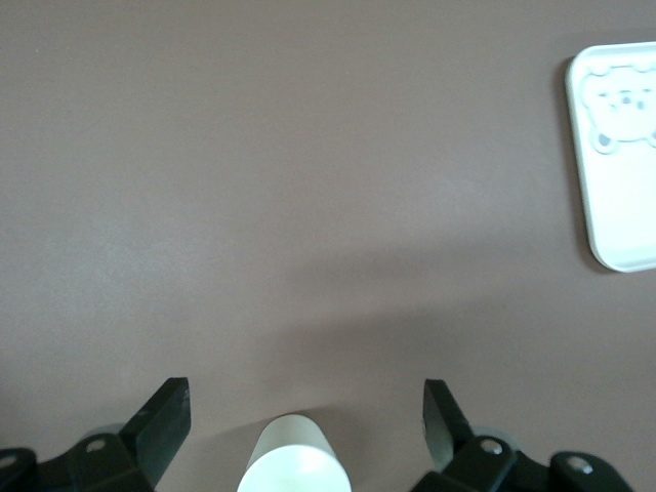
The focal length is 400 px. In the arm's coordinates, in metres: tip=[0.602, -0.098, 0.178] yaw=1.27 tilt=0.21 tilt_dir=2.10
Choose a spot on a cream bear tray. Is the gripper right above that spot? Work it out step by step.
Cream bear tray: pixel (611, 79)
Going straight down, the gripper lands at: (290, 335)
Error right in the image ≈ 0.323 m
Error up in the image ≈ 0.245 m
Image right, in the arm's axes = (cos(yaw), sin(yaw)) = (cos(1.27), sin(1.27)) = (0.296, 0.955)
Image up, in the arm's axes = (-sin(yaw), cos(yaw)) = (-0.955, 0.296)
Move = error right · image right + error up · image up = 0.323 · (0.296, 0.955) + 0.245 · (-0.955, 0.296) = (-0.138, 0.381) m
Target = tip + move = (0.602, -0.098) + (-0.138, 0.381) = (0.464, 0.283) m
Length of the move = √((-0.138)² + 0.381²) = 0.405 m
Lined up (within 0.02 m)? 0.405 ≥ 0.02, so no
